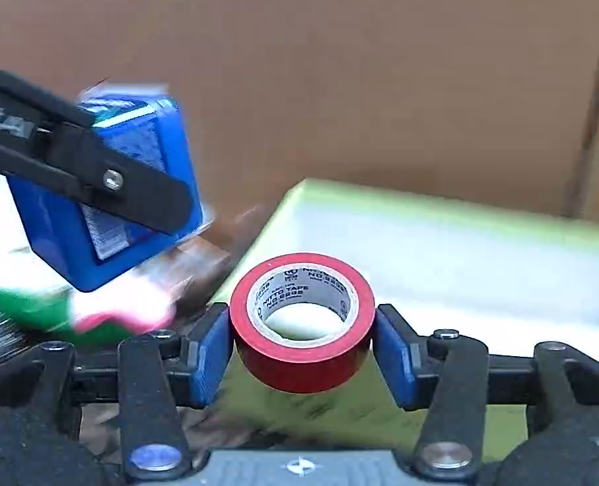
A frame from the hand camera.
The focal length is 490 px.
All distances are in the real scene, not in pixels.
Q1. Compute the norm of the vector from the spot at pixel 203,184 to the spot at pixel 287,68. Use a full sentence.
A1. Measured point to point, the spot at pixel 203,184 and the spot at pixel 287,68 are 131 mm apart.

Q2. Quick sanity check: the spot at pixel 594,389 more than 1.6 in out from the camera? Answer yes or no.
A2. Yes.

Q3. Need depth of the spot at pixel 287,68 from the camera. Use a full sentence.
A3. In this image, the depth of the spot at pixel 287,68 is roughly 370 mm.

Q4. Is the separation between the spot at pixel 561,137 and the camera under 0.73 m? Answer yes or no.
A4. Yes.

